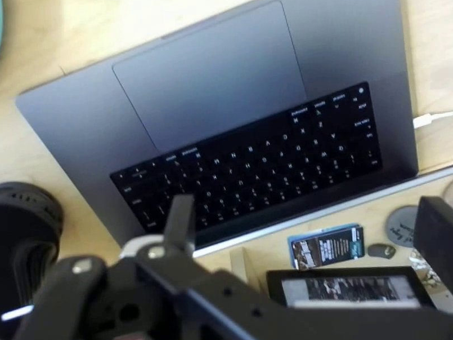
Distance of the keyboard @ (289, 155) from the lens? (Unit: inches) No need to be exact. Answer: 17 inches
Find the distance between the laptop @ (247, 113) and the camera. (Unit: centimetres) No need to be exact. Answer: 41 centimetres
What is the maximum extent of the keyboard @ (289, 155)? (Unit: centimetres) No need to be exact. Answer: 28 centimetres
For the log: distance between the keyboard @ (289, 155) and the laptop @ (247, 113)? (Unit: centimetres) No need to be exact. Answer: 7 centimetres
